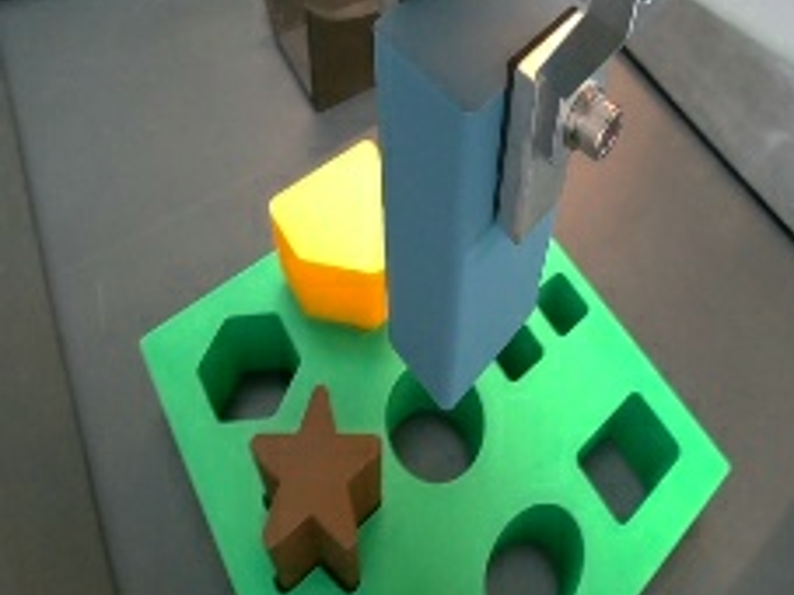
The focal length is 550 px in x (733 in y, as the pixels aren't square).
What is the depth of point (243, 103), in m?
0.450
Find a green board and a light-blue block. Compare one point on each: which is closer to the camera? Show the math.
Green board: pixel (575, 397), depth: about 30.3 cm
Light-blue block: pixel (459, 288), depth: about 15.1 cm
Compare the depths: 15.1 < 30.3
Answer: light-blue block
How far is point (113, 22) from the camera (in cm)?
48.0
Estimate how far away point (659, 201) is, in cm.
44.5
